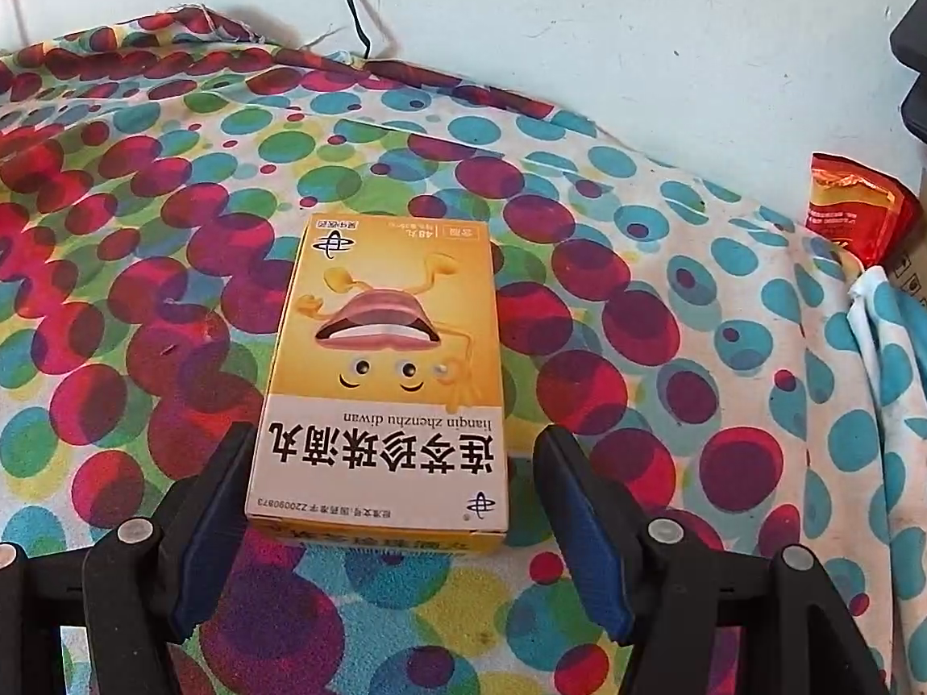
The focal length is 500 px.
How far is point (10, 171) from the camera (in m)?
0.176
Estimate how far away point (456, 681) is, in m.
0.088
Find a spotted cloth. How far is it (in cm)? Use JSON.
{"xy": [61, 336], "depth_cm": 14.0}
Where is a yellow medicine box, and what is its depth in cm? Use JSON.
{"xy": [380, 439], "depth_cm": 9.6}
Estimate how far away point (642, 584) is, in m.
0.064
